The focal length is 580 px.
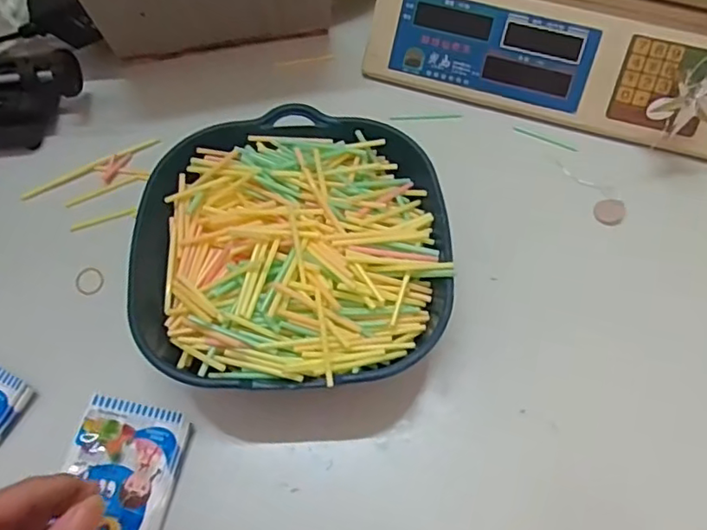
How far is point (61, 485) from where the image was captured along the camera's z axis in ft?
1.056

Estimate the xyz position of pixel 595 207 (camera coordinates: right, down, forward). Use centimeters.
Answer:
(20.5, -4.9, 47.9)

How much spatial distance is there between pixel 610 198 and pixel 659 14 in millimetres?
162

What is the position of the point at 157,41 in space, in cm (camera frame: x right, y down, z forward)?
(-17.8, -20.5, 52.3)

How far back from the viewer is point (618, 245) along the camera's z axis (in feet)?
1.530

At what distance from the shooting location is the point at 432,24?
515 mm

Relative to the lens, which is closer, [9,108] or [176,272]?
[176,272]

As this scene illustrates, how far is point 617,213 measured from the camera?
0.473 metres

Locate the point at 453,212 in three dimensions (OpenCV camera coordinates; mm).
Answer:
(84, -45, 479)

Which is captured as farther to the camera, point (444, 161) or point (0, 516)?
point (444, 161)

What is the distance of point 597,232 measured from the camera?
18.60 inches

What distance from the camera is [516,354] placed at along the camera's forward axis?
0.425 metres

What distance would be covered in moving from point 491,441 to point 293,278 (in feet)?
0.576

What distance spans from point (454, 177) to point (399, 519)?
26.9 cm

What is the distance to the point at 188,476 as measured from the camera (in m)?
0.393

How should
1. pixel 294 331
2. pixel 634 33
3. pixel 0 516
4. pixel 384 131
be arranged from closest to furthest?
pixel 0 516
pixel 294 331
pixel 384 131
pixel 634 33

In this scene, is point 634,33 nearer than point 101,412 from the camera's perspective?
No

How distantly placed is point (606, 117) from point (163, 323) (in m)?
0.405

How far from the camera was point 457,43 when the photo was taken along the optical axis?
0.514 m

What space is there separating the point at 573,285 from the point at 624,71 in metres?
0.199

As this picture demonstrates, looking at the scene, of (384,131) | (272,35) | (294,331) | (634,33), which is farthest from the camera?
(272,35)

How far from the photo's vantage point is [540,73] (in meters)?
0.504

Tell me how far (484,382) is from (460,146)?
0.209m
